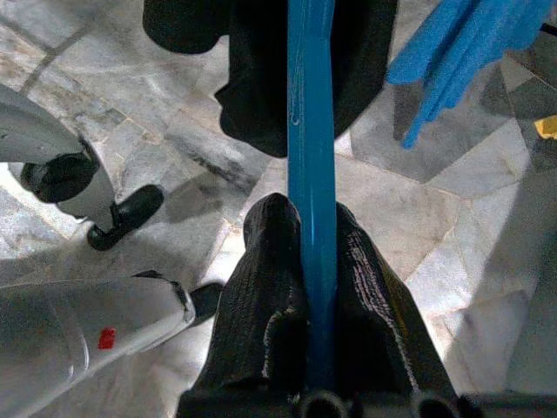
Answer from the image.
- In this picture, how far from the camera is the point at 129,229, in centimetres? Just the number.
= 74.7
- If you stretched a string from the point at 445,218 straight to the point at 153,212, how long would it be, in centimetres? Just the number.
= 66.3
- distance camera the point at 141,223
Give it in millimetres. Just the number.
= 760
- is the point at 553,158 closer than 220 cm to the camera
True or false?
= true
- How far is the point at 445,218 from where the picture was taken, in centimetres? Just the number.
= 82.3
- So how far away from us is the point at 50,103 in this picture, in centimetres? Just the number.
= 84.8
